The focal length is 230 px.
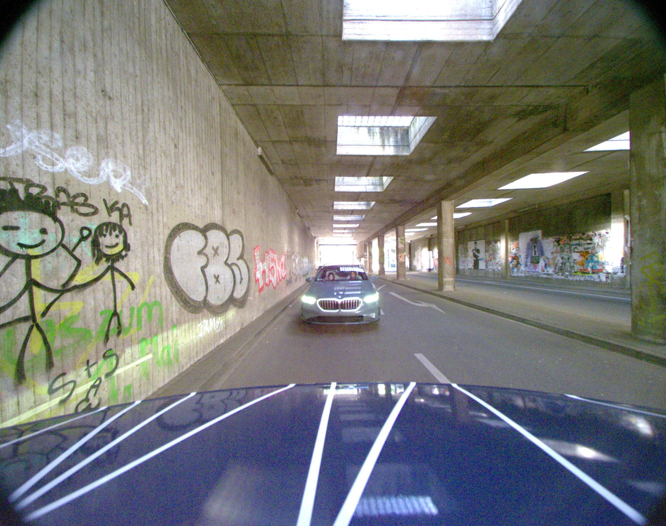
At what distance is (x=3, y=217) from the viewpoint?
1503 mm

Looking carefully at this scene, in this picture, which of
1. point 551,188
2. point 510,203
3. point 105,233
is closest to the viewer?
point 105,233

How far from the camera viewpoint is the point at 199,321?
3705mm

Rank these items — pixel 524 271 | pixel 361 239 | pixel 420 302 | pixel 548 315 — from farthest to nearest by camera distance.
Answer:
pixel 361 239, pixel 524 271, pixel 420 302, pixel 548 315

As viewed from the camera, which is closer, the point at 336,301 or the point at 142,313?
the point at 142,313

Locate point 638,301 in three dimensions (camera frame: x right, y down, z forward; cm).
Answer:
(489, 57, 376)

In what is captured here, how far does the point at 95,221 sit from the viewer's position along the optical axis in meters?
2.13

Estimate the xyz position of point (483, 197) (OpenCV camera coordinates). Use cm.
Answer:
(767, -350, 1198)

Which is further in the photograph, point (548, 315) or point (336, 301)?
point (548, 315)

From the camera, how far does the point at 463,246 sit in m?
23.9

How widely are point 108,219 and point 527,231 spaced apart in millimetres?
20757

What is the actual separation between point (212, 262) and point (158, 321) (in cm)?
148

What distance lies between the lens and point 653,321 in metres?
3.59

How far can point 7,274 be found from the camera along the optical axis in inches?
59.9

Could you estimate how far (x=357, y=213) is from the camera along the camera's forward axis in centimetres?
1549

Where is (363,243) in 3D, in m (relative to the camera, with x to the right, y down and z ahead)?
(4.56, -3.49, 36.75)

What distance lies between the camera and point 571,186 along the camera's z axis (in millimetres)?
10573

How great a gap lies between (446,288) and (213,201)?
978 cm

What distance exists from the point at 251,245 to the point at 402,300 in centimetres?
659

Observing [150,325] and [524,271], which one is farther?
[524,271]

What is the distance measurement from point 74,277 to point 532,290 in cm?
1620

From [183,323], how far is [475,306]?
314 inches

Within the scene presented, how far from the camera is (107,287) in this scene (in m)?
2.23
